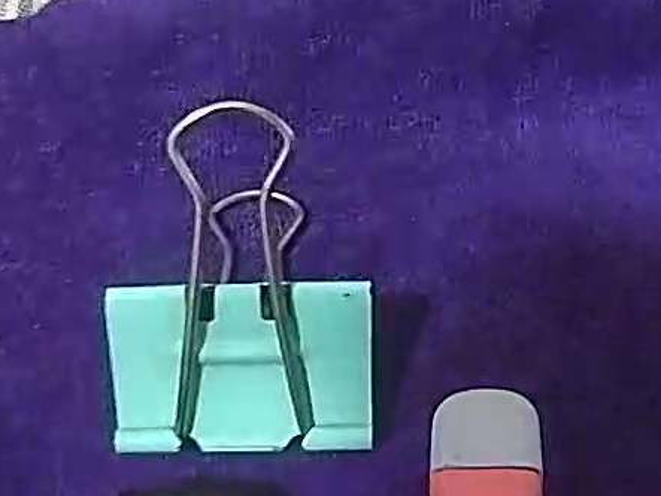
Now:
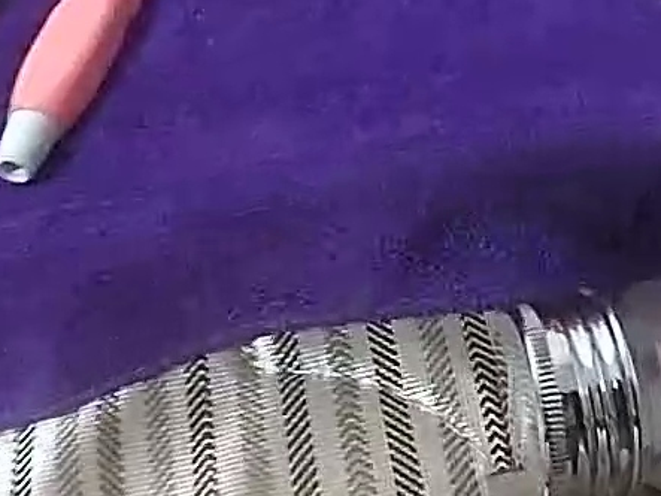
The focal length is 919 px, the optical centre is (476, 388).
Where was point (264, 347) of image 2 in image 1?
out of view
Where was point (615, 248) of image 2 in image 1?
out of view
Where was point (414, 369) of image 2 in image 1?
out of view
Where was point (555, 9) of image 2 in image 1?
out of view
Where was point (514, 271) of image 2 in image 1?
out of view
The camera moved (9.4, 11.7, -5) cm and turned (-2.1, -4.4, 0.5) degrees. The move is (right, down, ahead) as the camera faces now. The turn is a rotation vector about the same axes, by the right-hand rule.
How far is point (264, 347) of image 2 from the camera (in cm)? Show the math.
Match in image 1: out of view, so can't triangulate
Depth ≈ 15.3 cm
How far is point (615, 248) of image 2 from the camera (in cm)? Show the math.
Match in image 1: out of view, so can't triangulate
Depth ≈ 14.9 cm
